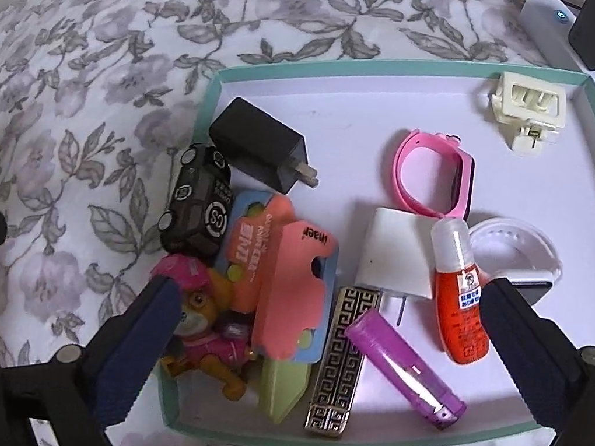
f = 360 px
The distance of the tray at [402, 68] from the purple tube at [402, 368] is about 190 millimeters.
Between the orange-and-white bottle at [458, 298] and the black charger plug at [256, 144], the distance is 133 millimeters.
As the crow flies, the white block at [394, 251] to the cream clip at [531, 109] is 139 millimeters.
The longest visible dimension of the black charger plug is 71 millimeters.
